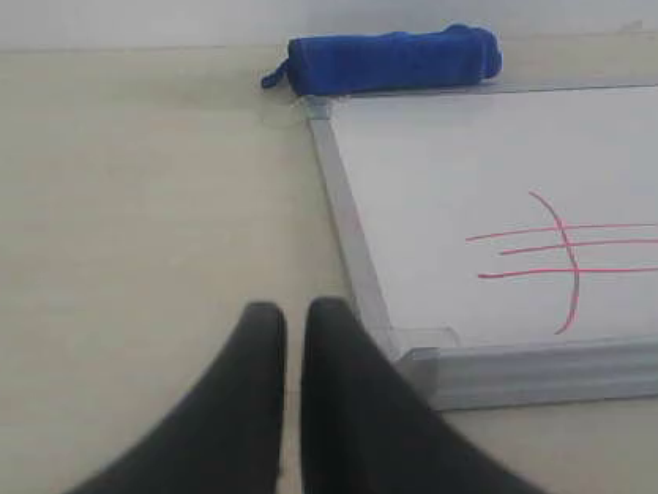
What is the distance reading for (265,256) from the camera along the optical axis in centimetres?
42.9

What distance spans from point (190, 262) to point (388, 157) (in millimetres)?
162

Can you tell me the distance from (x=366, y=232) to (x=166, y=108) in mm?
210

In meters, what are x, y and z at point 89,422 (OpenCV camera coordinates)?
(-0.102, 0.074, 0.336)

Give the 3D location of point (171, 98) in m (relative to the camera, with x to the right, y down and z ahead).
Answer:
(-0.120, -0.113, 0.579)

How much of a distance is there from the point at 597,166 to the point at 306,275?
0.712ft

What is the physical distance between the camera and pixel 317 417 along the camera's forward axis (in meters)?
0.098

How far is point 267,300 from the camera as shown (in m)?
0.400

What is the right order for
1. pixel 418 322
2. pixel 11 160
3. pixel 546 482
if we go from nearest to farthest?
pixel 546 482 < pixel 418 322 < pixel 11 160

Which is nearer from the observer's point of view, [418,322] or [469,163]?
[418,322]

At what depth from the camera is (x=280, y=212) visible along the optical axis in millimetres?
464

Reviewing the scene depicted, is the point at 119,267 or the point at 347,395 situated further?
the point at 119,267

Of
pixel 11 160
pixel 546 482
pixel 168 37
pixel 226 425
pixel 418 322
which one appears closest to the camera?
pixel 226 425

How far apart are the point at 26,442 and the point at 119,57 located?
397mm

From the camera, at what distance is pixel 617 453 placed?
0.334 meters

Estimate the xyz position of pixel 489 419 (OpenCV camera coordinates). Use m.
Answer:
(0.069, 0.073, 0.346)

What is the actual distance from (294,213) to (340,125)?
11.0cm

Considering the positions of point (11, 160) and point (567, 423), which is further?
point (11, 160)

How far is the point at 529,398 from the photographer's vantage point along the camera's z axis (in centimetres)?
35.4

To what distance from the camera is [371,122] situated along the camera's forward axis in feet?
1.808

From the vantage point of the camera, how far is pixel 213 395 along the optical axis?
86 mm

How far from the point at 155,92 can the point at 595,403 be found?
391mm

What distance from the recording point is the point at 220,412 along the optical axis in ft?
0.269
